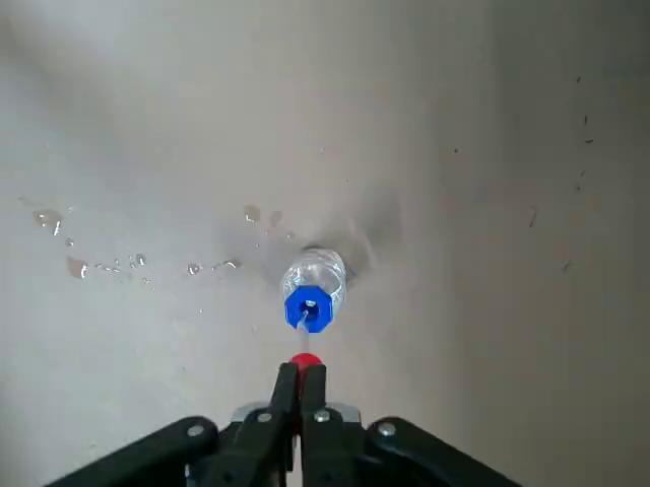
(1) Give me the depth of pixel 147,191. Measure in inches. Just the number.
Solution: 15.1
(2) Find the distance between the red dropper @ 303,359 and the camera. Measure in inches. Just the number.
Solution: 6.0
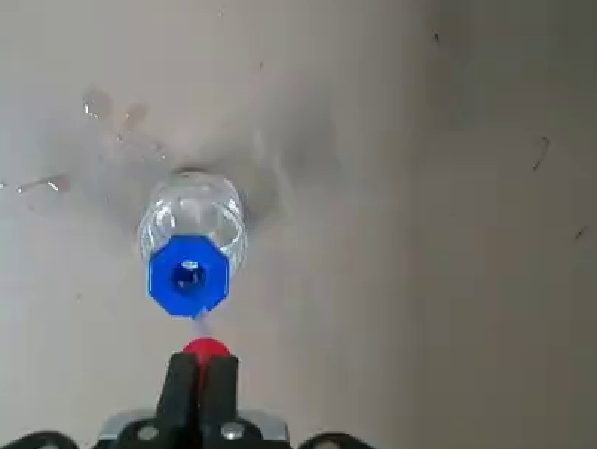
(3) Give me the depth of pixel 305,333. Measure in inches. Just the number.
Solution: 14.8
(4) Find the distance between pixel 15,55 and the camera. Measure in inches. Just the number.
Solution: 12.0
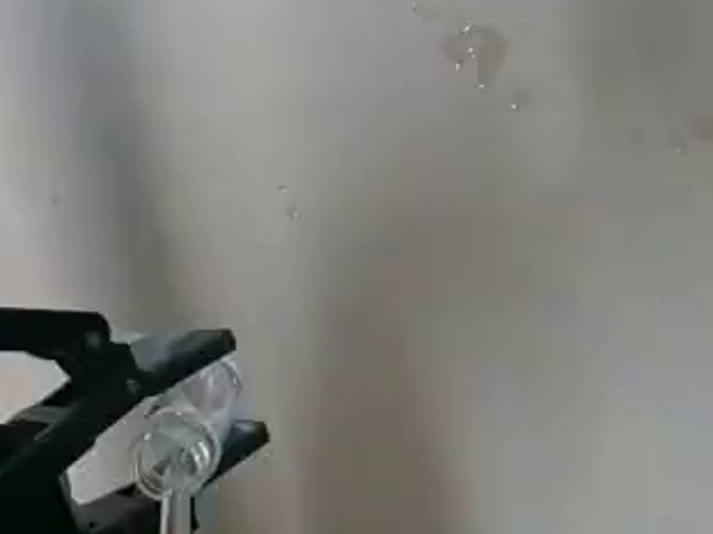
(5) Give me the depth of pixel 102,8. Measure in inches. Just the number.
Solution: 20.0
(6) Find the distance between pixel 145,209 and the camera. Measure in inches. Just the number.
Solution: 20.5
